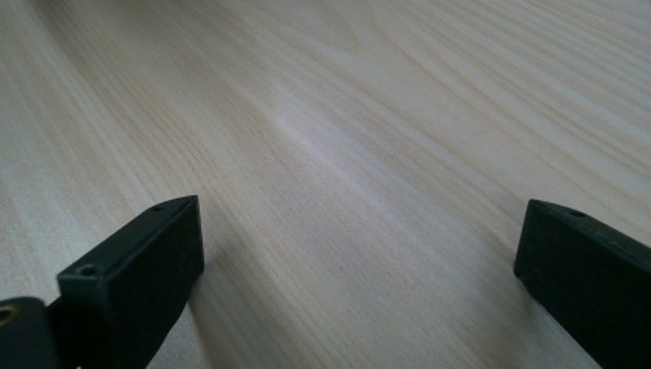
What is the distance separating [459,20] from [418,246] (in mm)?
107

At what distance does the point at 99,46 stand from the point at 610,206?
0.667ft

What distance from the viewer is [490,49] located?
0.454 feet

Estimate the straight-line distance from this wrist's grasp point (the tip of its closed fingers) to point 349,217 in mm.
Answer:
8

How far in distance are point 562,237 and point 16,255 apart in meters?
0.148

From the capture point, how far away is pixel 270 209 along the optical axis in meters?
0.107

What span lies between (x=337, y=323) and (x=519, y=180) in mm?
76

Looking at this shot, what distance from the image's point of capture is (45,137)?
12.1 centimetres

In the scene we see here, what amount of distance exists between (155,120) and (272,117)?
4.4 cm

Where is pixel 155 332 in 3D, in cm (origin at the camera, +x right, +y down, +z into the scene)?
(-3.4, 3.0, 6.7)

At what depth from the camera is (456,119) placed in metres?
0.122

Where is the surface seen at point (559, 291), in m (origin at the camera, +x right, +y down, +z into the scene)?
(0.052, 0.023, 0.072)

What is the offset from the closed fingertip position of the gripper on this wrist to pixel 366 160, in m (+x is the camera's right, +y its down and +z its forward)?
(0.005, -0.017, 0.002)

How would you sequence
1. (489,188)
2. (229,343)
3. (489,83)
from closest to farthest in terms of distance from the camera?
1. (229,343)
2. (489,188)
3. (489,83)

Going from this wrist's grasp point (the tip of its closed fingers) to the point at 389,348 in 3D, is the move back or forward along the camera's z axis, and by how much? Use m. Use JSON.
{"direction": "back", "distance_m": 0.024}

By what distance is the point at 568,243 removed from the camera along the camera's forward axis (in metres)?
0.069

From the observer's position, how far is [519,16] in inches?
5.82

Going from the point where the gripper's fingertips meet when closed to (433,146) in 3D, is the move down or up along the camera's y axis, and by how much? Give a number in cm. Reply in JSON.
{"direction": "up", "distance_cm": 2.2}

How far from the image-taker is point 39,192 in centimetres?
11.0

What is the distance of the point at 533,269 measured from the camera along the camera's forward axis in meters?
0.080

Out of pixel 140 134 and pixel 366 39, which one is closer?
pixel 140 134

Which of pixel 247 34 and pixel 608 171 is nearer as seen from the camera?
pixel 608 171

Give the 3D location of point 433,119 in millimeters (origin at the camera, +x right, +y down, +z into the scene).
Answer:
(40, -24, 122)

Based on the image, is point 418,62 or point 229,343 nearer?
point 229,343

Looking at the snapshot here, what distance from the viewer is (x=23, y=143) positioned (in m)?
0.120

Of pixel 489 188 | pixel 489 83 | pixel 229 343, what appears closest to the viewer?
pixel 229 343

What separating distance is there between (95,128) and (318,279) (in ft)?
0.325
